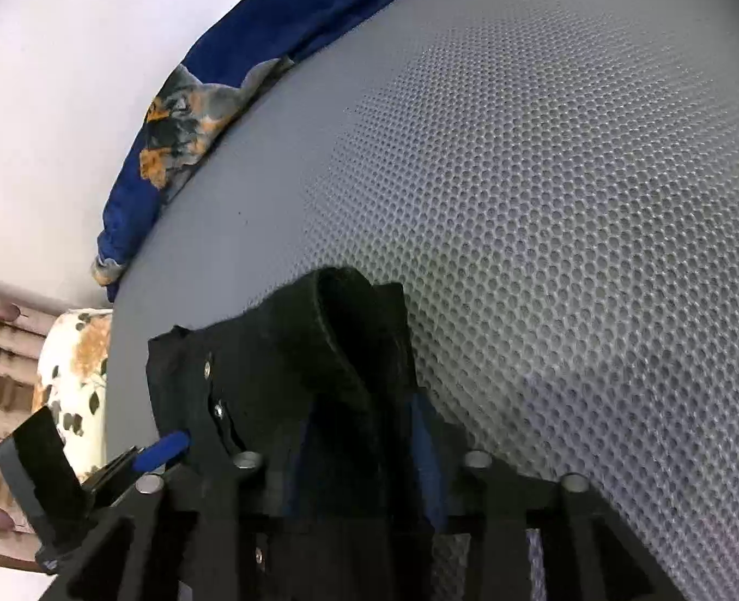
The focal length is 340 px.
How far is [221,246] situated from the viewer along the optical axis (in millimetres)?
300

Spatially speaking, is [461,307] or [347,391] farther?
[461,307]

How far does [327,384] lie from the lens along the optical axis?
0.119m

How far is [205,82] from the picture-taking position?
315mm

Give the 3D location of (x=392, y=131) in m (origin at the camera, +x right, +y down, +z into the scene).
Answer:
(0.015, -0.110, 0.199)

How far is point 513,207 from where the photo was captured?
136mm

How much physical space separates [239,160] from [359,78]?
0.171m

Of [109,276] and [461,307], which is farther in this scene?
[109,276]

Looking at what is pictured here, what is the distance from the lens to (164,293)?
381mm

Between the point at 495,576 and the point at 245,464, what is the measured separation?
6.5 cm

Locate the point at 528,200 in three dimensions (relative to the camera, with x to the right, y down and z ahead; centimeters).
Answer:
(7.0, -4.4, 13.3)

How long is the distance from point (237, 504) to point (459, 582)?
0.357 ft

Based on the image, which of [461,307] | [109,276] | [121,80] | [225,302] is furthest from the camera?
[109,276]

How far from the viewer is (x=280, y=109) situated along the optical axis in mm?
314

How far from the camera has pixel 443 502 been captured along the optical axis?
6.6 centimetres

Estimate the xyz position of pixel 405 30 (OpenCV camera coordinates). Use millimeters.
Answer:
(33, -237, 225)

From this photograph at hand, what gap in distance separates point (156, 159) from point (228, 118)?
139mm

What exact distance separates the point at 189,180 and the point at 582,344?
53.5 centimetres

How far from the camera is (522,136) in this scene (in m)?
0.141

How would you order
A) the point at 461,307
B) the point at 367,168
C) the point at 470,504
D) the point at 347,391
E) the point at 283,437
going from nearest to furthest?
the point at 470,504, the point at 283,437, the point at 347,391, the point at 461,307, the point at 367,168

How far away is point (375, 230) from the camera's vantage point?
7.24 inches

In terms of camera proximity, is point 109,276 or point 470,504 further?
point 109,276

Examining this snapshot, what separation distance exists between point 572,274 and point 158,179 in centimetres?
53.8
